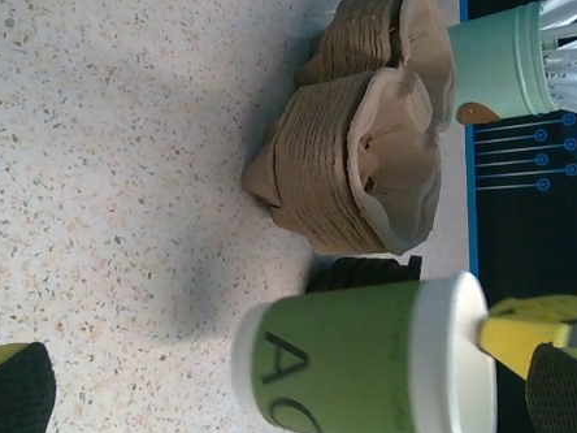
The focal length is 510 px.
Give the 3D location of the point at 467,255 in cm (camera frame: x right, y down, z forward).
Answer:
(25.3, 5.5, 72.3)

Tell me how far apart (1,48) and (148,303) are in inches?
5.90

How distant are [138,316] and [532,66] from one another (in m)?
0.390

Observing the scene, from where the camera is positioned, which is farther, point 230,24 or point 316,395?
point 230,24

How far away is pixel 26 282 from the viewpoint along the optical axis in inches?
9.16

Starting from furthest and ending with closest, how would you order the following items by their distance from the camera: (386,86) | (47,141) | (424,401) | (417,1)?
(417,1) > (386,86) > (47,141) > (424,401)

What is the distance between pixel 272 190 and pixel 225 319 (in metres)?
0.090

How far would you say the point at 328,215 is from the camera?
0.988 feet

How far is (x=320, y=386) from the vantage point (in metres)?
0.220

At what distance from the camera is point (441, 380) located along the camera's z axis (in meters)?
0.190

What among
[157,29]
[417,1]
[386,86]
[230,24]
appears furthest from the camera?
[417,1]

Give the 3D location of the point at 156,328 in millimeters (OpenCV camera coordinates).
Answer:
(-75, 63, 291)

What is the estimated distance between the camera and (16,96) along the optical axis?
0.230m

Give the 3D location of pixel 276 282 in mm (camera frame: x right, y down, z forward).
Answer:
(-9, 49, 378)

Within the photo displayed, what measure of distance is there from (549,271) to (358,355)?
0.618 metres

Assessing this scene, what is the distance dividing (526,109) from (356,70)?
22.4 cm

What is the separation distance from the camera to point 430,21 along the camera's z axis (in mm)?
394

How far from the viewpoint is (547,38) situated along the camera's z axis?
435mm

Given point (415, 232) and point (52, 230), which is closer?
point (52, 230)

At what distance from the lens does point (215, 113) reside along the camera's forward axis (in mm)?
333

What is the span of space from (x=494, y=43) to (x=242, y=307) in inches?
13.14

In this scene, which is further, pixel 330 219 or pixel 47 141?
pixel 330 219

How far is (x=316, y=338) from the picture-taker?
22.5 centimetres
